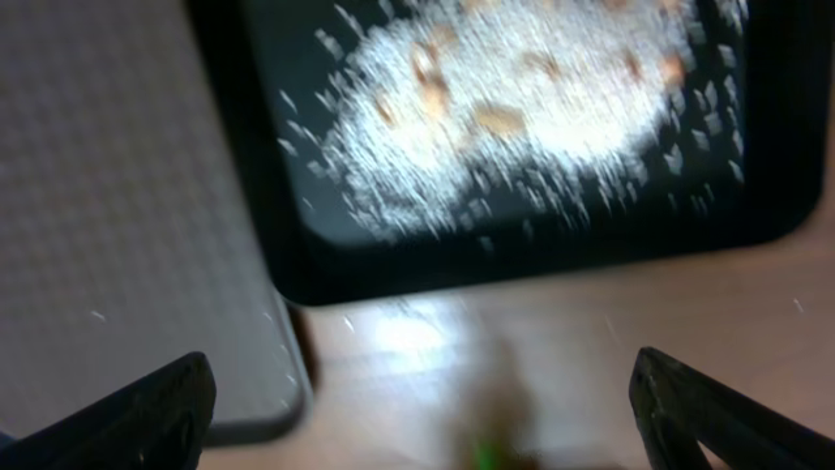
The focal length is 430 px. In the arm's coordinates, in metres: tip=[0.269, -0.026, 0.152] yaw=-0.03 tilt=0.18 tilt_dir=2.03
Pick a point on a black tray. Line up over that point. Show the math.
Black tray: pixel (332, 265)
Going straight down, the gripper lands at: (439, 220)
Error right in the image ≈ -0.066 m
Error up in the image ≈ -0.031 m
Image right, in the arm's axes = (cos(yaw), sin(yaw)) = (cos(-0.03), sin(-0.03)) = (1.000, -0.030)
Image up, in the arm's axes = (-sin(yaw), cos(yaw)) = (0.030, 1.000)
Move = error right · image right + error up · image up = -0.066 · (1.000, -0.030) + (-0.031) · (0.030, 1.000) = (-0.067, -0.029) m
New position = tip + move = (0.269, -0.026) + (-0.067, -0.029) = (0.202, -0.055) m
Length of the move = √((-0.067)² + (-0.029)²) = 0.073 m
Lined up already (within 0.02 m)? 0.073 ≥ 0.02, so no
